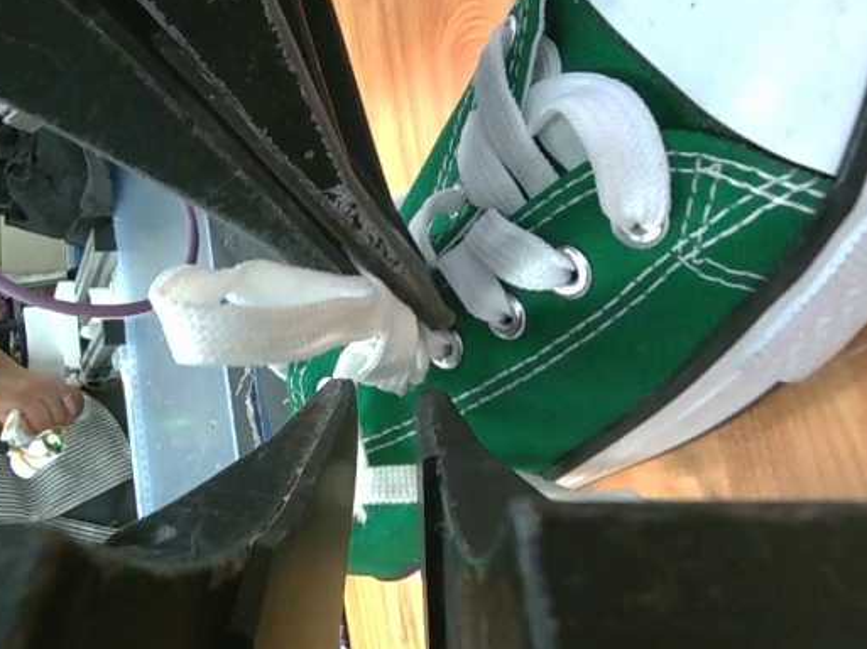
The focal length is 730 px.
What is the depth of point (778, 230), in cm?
11.0
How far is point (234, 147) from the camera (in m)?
0.112
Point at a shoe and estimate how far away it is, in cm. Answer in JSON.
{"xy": [722, 132], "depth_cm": 10.9}
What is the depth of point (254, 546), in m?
0.071
